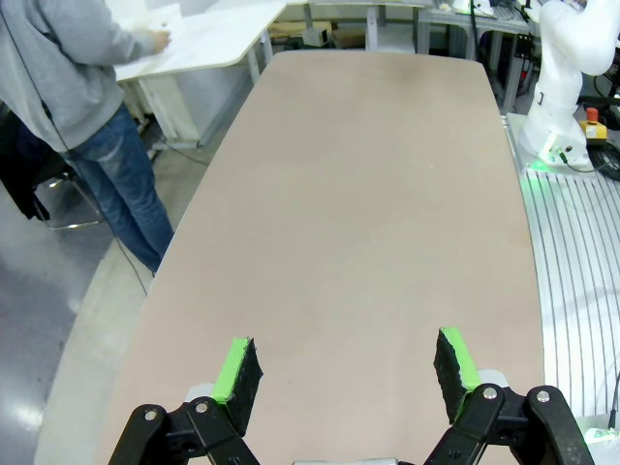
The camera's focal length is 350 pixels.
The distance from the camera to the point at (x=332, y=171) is 63.4 centimeters.
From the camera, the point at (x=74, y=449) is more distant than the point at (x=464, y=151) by 53.8 centimeters.
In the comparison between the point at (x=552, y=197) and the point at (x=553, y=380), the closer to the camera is the point at (x=553, y=380).
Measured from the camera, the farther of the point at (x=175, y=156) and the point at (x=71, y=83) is the point at (x=175, y=156).
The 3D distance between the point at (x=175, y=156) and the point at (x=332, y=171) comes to 187.1 centimeters.
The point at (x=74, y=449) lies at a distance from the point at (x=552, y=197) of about 209.2 centimeters.
